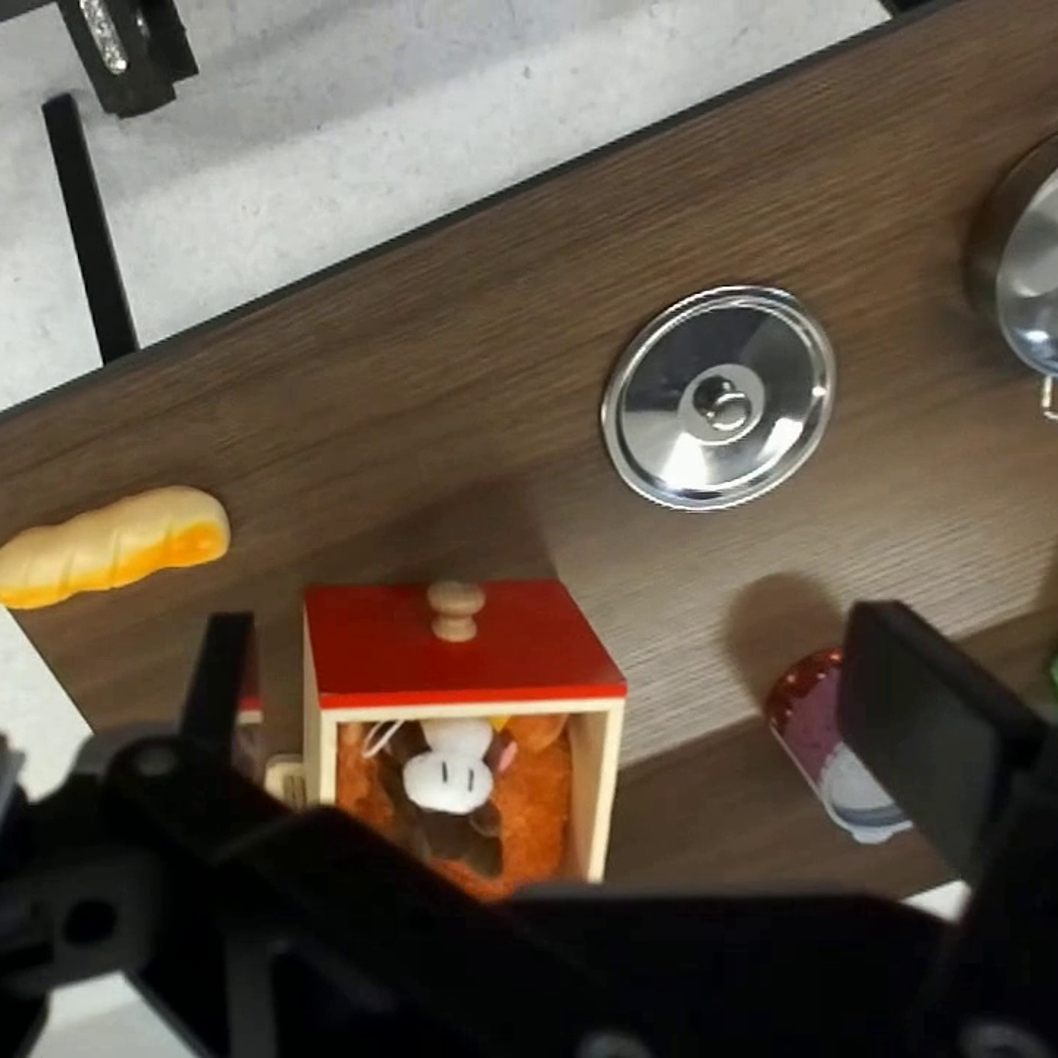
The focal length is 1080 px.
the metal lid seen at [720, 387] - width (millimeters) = 96
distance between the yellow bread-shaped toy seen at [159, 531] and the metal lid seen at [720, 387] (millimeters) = 236
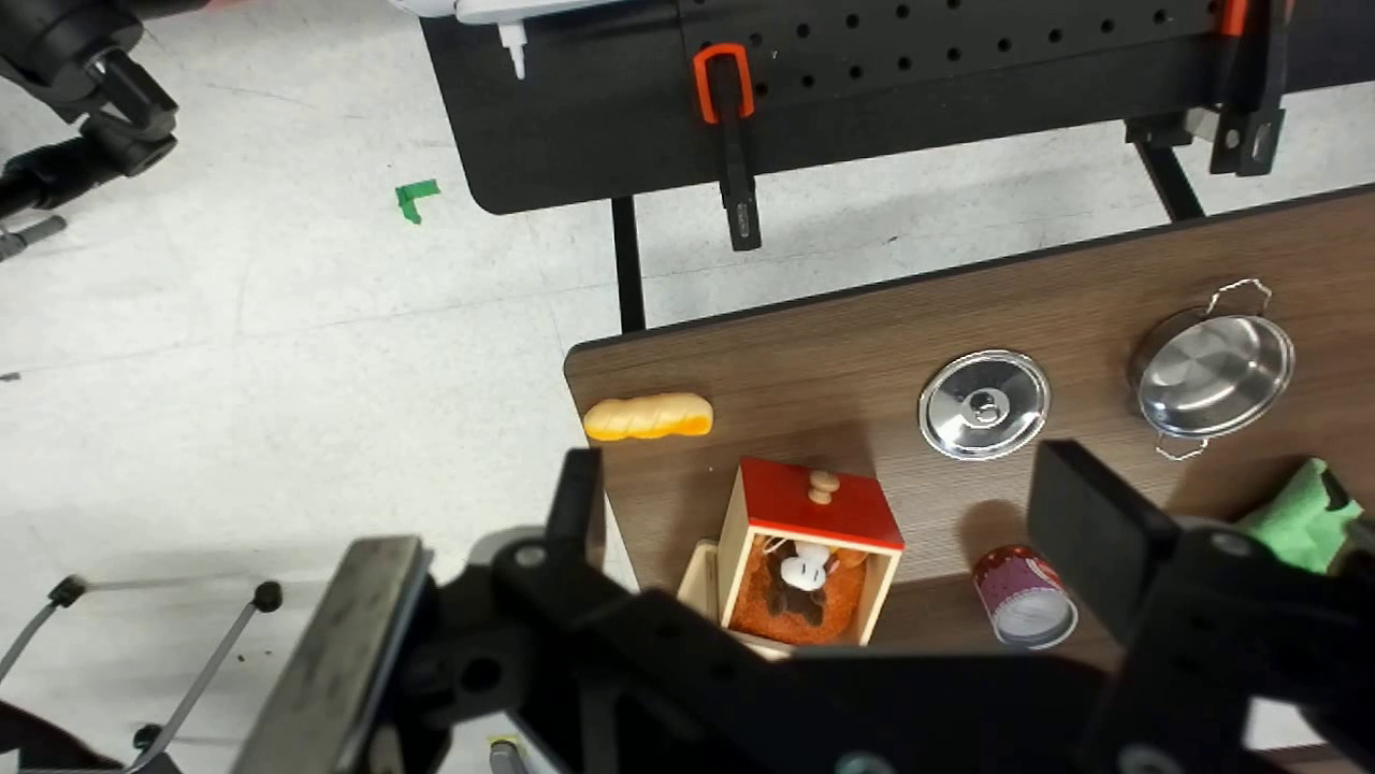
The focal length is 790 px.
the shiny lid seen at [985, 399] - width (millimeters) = 95
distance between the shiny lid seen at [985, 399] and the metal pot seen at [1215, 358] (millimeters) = 156
